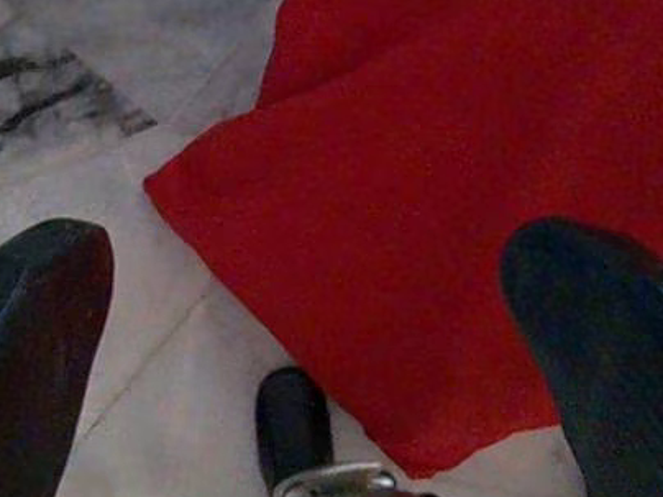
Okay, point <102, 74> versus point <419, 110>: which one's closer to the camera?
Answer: point <419, 110>
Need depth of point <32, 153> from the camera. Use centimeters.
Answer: ~64.2 cm
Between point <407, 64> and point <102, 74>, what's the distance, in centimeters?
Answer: ~43.2 cm
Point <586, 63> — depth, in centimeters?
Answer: ~28.3 cm
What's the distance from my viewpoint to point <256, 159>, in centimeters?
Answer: ~46.9 cm
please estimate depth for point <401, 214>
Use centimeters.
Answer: ~39.7 cm
